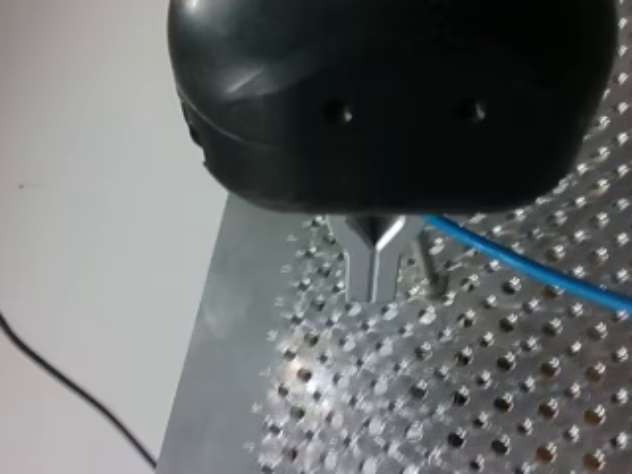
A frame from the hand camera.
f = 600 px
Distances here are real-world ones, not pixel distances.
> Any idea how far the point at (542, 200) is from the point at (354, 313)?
11.7 centimeters
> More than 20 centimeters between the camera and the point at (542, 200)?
yep
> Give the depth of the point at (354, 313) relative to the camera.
32.8 centimeters
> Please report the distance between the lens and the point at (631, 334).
28.1 centimeters
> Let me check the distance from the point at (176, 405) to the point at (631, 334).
23.5 centimeters
